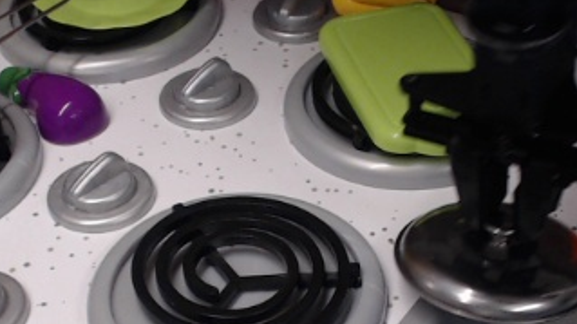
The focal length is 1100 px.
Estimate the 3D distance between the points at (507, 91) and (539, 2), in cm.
4.4
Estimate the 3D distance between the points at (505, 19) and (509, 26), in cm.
0.3
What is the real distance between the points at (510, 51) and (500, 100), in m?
0.033
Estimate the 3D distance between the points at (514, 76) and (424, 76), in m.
0.053
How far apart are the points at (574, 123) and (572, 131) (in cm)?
0.4
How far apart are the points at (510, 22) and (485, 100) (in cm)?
4.1
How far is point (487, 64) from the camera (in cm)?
42.6
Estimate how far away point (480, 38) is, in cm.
40.9
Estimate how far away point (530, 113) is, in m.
0.433
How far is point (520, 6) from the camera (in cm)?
39.9
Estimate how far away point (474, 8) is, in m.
0.412
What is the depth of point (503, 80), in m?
0.428
